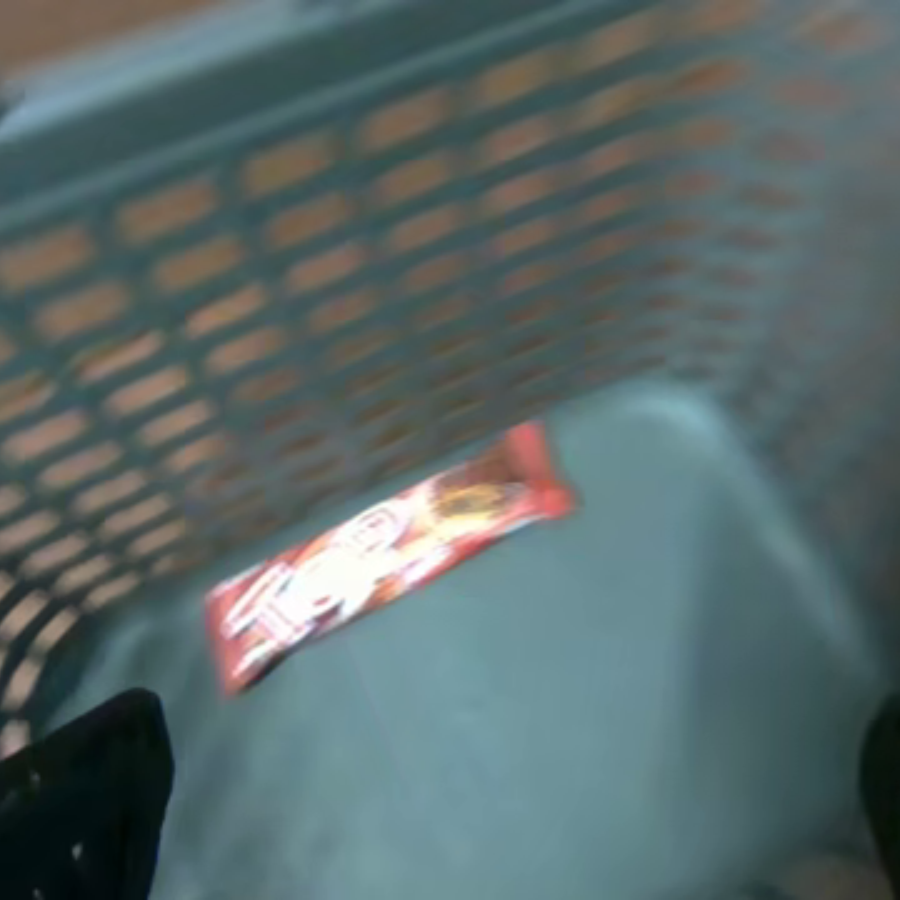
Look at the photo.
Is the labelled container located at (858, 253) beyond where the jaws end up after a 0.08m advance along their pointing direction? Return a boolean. True
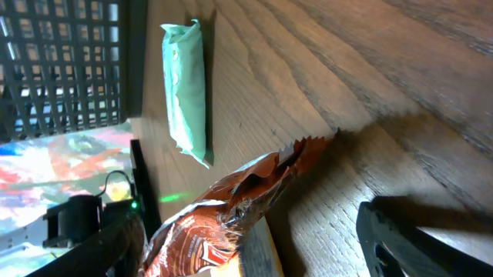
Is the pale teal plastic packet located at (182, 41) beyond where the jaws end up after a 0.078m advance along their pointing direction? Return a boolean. True
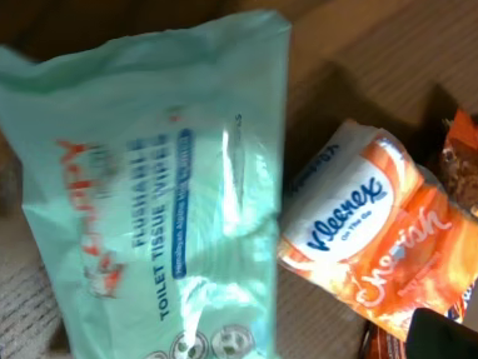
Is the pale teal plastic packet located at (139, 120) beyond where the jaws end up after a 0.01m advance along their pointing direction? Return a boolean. True
